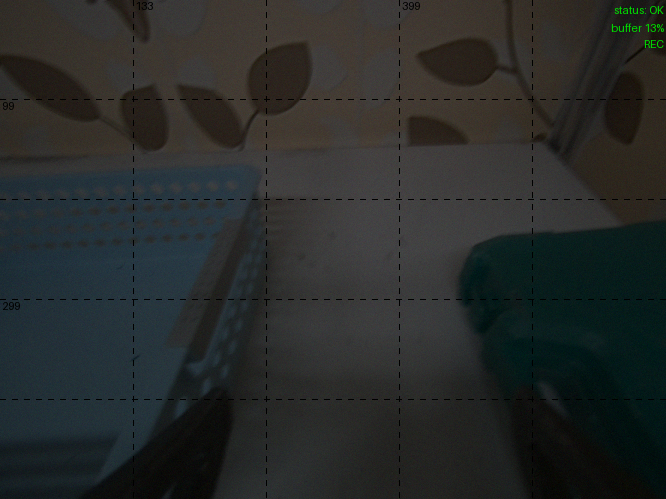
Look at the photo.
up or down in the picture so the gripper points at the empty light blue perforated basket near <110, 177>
up
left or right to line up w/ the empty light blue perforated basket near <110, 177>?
left
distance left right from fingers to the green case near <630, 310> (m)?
right: 0.148
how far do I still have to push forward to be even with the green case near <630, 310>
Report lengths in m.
0.062
